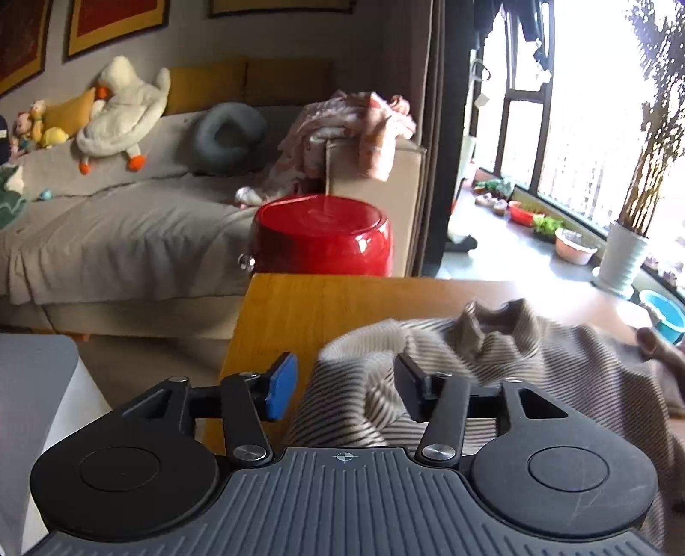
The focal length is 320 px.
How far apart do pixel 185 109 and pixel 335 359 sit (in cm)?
146.5

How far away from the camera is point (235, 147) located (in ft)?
3.682

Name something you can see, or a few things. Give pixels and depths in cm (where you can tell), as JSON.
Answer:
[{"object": "grey sofa", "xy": [106, 231], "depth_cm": 73.8}, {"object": "red round stool", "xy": [321, 240], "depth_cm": 45.0}, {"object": "wooden table", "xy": [326, 307], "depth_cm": 34.9}, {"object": "brown-and-white striped sweater", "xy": [534, 364], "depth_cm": 25.2}, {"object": "window", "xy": [586, 135]}]

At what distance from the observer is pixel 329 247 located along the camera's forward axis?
0.454 m

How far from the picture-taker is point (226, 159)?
43.69 inches

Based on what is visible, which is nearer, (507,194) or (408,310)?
(408,310)

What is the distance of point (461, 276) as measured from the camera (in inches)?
60.01

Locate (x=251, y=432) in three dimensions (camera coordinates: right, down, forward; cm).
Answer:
(-2.2, 3.6, 6.9)

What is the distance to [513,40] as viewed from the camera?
2254mm

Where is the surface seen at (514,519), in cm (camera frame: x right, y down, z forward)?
(3.0, 4.1, 3.8)

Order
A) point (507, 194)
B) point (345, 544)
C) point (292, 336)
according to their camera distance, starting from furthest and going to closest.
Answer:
point (507, 194)
point (292, 336)
point (345, 544)

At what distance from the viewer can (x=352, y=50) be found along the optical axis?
1224mm

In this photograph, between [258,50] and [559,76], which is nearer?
[258,50]

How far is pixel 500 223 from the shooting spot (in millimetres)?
2330

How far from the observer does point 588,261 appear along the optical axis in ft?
5.822

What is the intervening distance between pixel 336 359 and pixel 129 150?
1.431 metres

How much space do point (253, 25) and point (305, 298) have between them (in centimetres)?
147.1

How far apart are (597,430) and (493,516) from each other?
0.130 ft
